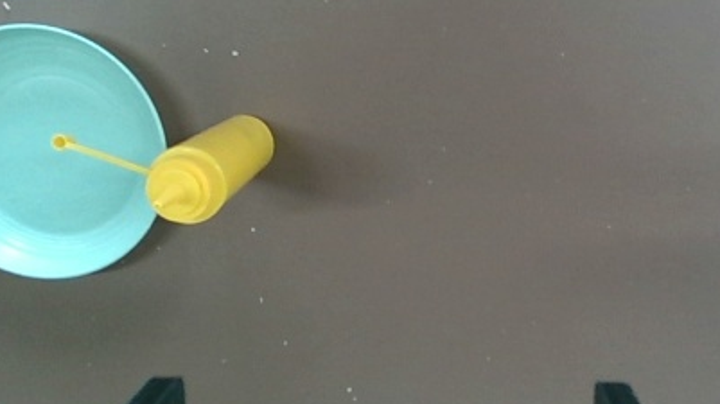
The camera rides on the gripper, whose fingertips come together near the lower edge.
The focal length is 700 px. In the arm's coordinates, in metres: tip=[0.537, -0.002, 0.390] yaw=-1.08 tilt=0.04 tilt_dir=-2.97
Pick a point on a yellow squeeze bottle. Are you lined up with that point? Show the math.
Yellow squeeze bottle: pixel (210, 171)
Going straight down, the gripper lands at: (430, 144)
Error right in the image: about -0.128 m
Error up in the image: about 0.006 m (measured parallel to the ground, though from here the point appears below the landing spot)
Image right, in the arm's axes = (cos(yaw), sin(yaw)) = (cos(-1.08), sin(-1.08)) = (0.471, -0.882)
Image up, in the arm's axes = (-sin(yaw), cos(yaw)) = (0.882, 0.471)
Move = error right * image right + error up * image up = -0.128 * (0.471, -0.882) + 0.006 * (0.882, 0.471) = (-0.055, 0.116) m
Goal = tip + move = (0.537, -0.002) + (-0.055, 0.116) = (0.482, 0.114) m
Length of the move = sqrt((-0.055)^2 + 0.116^2) = 0.128 m
Lined up (within 0.02 m)? 0.128 >= 0.02, so no
